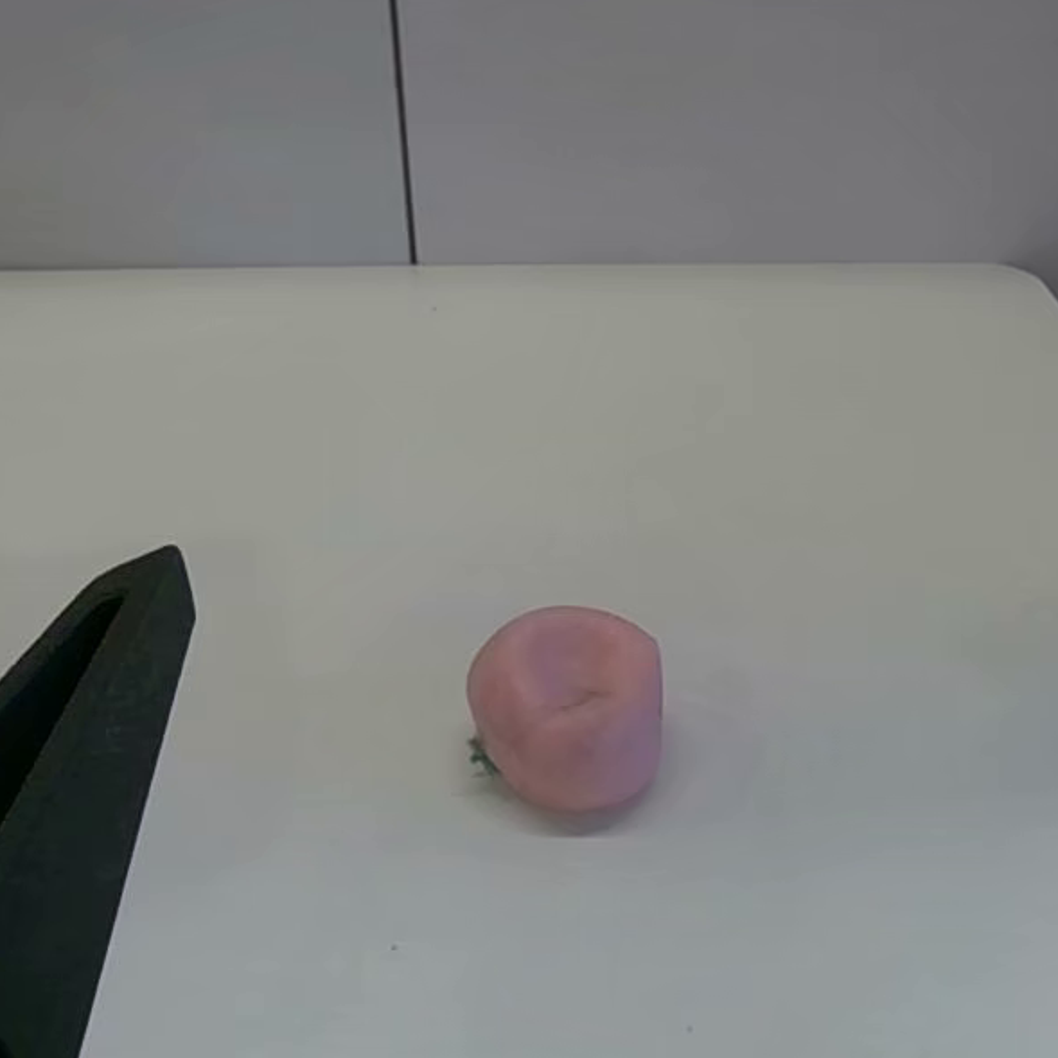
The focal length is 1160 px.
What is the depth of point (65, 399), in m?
0.600
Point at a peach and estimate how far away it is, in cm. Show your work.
Location: (564, 706)
Edge pixels: (564, 606), (564, 818)
Apparent span = 818 - 606 = 212 px
Actual span ≈ 6.6 cm
Depth = focal length * actual span / apparent span = 1160 * 6.6 / 212 = 36.1 cm
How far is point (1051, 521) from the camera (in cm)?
48.4
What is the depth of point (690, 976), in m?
0.322
